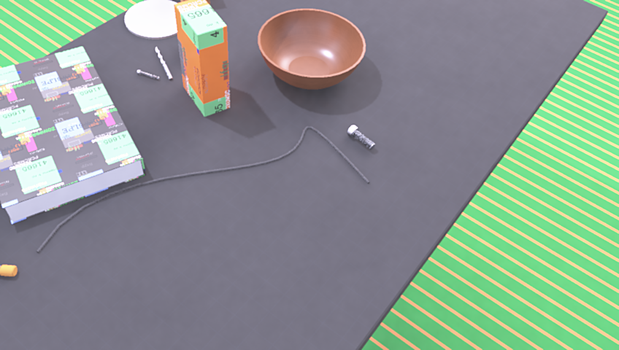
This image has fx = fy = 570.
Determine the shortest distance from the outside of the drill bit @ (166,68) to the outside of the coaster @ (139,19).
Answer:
2.4cm
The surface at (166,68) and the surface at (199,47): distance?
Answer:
15.4cm
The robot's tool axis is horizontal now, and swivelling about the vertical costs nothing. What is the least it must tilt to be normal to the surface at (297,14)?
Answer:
15°
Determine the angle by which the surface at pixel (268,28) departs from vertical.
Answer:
17°
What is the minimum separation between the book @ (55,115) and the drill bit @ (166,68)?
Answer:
8.8cm
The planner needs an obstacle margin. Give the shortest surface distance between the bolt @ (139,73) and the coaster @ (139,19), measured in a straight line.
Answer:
7.5cm
